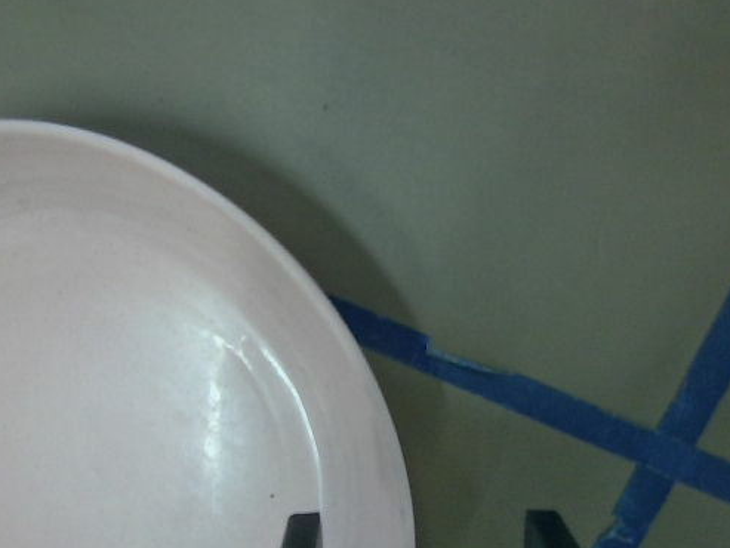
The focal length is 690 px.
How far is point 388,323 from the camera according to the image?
0.177 metres

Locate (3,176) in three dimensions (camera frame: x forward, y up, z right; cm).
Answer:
(18.1, 2.5, -9.5)

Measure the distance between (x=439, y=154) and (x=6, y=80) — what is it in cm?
12.1

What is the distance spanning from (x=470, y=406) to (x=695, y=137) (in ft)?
0.271

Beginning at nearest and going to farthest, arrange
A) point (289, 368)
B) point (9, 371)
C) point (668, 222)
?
1. point (668, 222)
2. point (289, 368)
3. point (9, 371)

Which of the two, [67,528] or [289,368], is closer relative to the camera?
[289,368]

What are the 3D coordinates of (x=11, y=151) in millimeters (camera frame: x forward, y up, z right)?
(175, 31, -89)

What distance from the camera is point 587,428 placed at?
17.0 centimetres

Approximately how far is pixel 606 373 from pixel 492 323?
0.030 meters

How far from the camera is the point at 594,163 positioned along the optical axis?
0.160 meters

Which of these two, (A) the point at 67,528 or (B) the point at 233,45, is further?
(A) the point at 67,528

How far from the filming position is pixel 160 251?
0.184 metres

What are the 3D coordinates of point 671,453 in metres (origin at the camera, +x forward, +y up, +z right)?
(0.166, -0.044, 0.075)

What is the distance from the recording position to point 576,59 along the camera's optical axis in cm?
15.7

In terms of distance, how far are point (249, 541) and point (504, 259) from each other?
10.8 centimetres

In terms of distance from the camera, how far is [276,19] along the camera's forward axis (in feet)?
0.562

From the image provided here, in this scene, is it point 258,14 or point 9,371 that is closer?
point 258,14

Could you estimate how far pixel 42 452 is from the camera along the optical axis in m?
0.205

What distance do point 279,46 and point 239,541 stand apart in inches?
5.34

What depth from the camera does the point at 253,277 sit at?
173 millimetres

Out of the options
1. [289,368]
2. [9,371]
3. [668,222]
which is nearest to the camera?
[668,222]

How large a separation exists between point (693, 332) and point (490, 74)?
7.7 centimetres

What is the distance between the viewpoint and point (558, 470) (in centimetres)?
17.3
